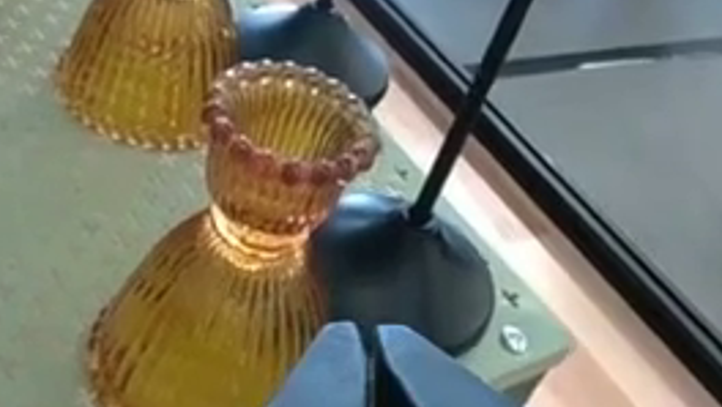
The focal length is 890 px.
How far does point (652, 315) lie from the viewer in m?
0.526

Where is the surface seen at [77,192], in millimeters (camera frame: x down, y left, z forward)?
(-3, 90, 279)

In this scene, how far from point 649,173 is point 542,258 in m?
1.839

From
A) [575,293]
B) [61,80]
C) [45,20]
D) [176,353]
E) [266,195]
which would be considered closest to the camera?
[266,195]

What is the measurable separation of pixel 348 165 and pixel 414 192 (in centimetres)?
14.5

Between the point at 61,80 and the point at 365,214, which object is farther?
the point at 61,80

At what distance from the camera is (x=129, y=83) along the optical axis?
29.4 centimetres

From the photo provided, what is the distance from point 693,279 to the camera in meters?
2.013

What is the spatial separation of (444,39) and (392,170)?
2206 millimetres

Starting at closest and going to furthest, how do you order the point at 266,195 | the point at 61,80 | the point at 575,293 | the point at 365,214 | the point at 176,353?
1. the point at 266,195
2. the point at 176,353
3. the point at 365,214
4. the point at 61,80
5. the point at 575,293

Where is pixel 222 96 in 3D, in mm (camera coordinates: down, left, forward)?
(-23, 30, 192)

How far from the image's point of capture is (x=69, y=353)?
0.235m

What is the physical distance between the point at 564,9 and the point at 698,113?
534 millimetres

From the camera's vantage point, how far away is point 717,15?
311.1cm

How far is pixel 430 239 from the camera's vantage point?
27.1 centimetres

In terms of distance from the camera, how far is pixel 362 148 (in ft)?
0.633

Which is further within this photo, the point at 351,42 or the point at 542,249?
the point at 542,249

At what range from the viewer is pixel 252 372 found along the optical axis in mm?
215

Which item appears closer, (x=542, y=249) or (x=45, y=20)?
(x=45, y=20)

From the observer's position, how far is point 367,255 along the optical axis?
26.4 cm

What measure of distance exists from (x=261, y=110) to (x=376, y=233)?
0.258ft

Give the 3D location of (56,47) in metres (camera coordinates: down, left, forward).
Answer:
(-0.059, 0.116, 0.332)

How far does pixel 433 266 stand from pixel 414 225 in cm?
1.4
